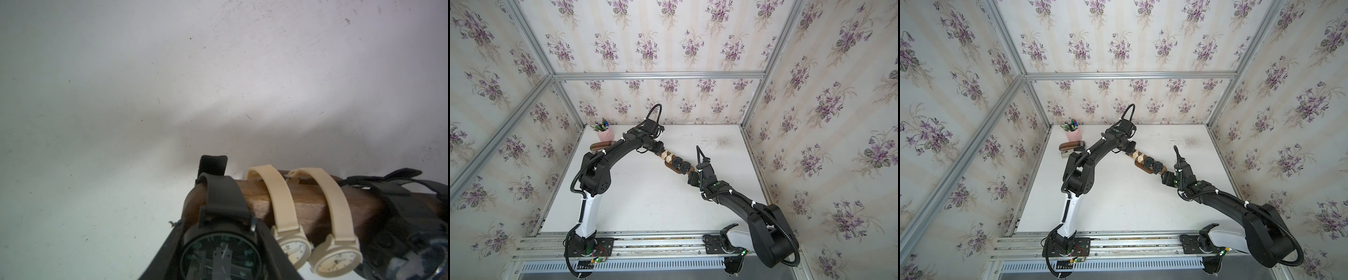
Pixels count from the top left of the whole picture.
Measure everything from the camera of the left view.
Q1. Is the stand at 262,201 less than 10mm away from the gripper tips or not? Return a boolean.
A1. false

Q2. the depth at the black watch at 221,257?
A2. 75mm

